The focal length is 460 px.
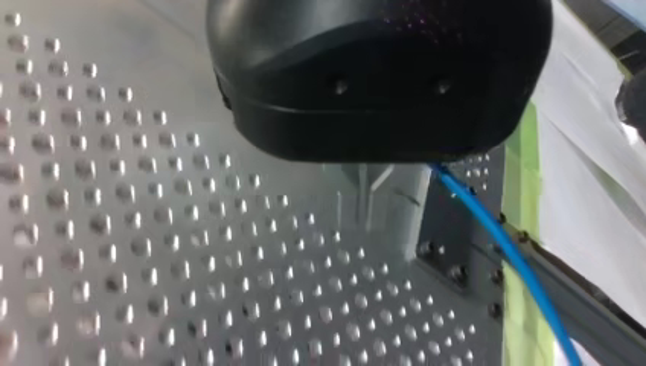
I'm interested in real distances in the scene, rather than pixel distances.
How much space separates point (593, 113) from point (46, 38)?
2.447ft

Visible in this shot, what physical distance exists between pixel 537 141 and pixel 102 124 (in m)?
0.445

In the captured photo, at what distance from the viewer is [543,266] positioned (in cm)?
41.6

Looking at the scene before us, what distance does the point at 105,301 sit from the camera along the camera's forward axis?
0.632 ft

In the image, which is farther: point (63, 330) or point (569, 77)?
point (569, 77)

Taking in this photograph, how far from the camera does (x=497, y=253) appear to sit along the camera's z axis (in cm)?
37.4

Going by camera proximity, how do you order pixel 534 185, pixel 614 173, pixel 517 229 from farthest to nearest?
pixel 614 173
pixel 534 185
pixel 517 229

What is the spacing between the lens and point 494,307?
33.9cm

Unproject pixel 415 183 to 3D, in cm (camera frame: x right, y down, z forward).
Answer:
(6.6, -1.0, 35.1)

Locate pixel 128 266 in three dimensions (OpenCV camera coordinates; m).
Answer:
(-0.087, 0.030, 0.204)

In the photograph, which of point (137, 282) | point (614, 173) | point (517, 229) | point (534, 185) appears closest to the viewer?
point (137, 282)

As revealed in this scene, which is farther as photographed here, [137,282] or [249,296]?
[249,296]

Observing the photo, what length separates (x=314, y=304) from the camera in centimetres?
25.2

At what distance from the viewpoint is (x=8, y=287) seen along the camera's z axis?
175 millimetres

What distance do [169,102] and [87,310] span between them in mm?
118

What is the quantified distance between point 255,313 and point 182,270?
0.041m

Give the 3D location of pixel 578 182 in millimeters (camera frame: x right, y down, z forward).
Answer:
(286, -18, 531)

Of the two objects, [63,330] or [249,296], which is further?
[249,296]

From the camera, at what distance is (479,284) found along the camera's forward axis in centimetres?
34.3

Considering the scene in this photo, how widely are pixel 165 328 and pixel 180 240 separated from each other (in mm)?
42

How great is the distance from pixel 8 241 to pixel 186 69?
135mm

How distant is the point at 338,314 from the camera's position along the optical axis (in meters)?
0.258

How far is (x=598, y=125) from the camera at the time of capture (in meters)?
0.715
